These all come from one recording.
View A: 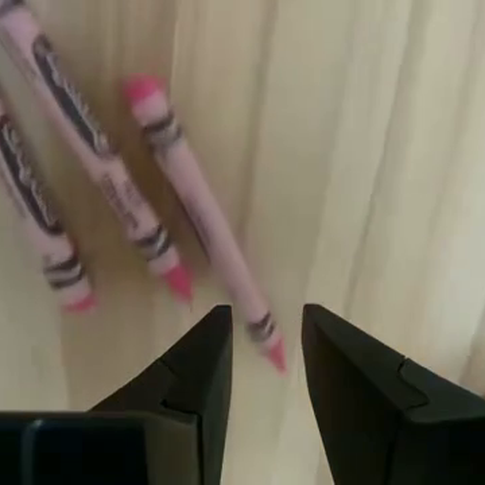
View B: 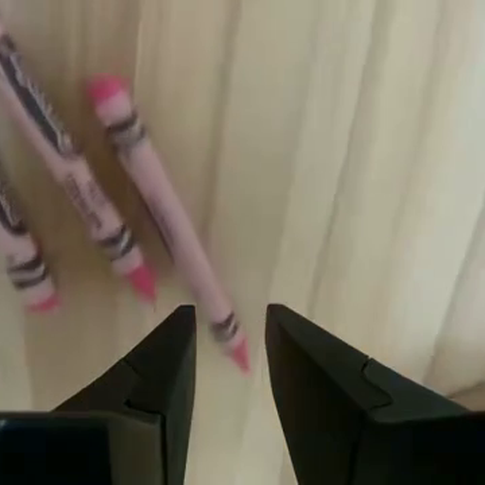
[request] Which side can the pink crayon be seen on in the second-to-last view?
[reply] left
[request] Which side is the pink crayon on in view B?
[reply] left
